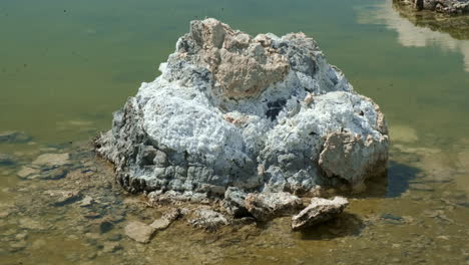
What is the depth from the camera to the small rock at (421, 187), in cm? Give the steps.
Edge pixels: (409, 186), (433, 188)
Physical span parallel to the image plane ≈ 32.6 cm
Span in pixels = √((433 - 409)² + (188 - 186)²) = 24 px
Focal length ≈ 660 px
Distance from the camera = focal length · physical span / span in pixels = 660 · 32.6 / 24 = 896.5 cm
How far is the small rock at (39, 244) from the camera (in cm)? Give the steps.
Edge pixels: (31, 247), (46, 241)
Physical span parallel to the image plane ≈ 18.3 cm
Span in pixels = √((46 - 31)² + (247 - 241)²) = 16 px
Distance from the camera = focal length · physical span / span in pixels = 660 · 18.3 / 16 = 754.9 cm
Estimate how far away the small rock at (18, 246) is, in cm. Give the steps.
Edge pixels: (8, 247), (26, 243)
Physical span parallel to the image plane ≈ 21.7 cm
Span in pixels = √((26 - 8)² + (247 - 243)²) = 18 px
Distance from the camera = focal length · physical span / span in pixels = 660 · 21.7 / 18 = 795.7 cm
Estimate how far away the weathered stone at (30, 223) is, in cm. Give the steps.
Edge pixels: (18, 221), (45, 226)
Physical span parallel to the image plane ≈ 33.3 cm
Span in pixels = √((45 - 18)² + (226 - 221)²) = 27 px
Distance from the camera = focal length · physical span / span in pixels = 660 · 33.3 / 27 = 814.0 cm
